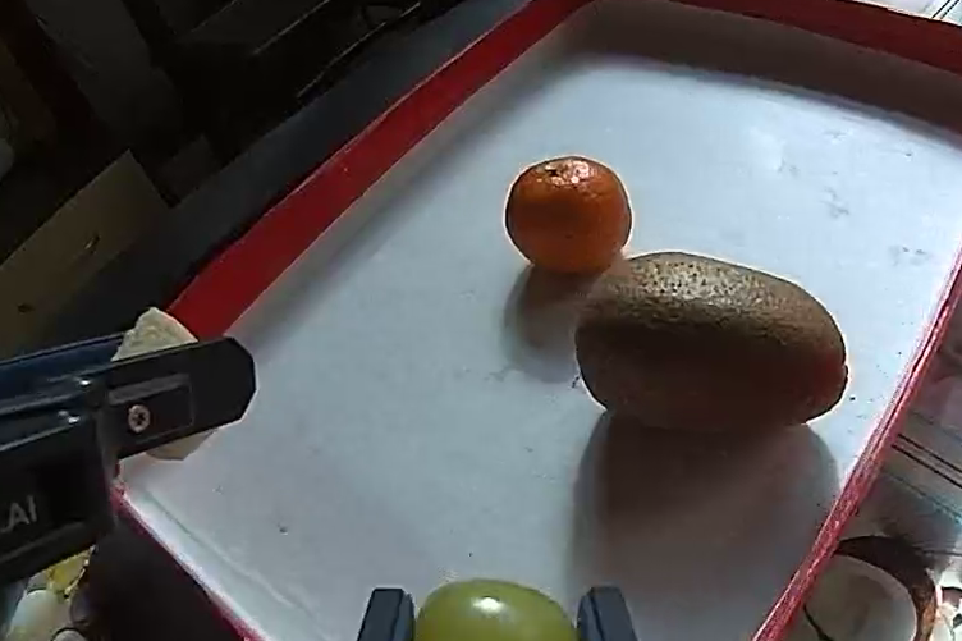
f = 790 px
the kiwi or the orange at pixel (566, 206) nearer to camera
Should be the kiwi.
In the real world, how wide is the orange at pixel (566, 206)?
1.4 in
Width across the kiwi, please.
1.4 in
Measure the kiwi for me, longest side.
About 2.4 in.
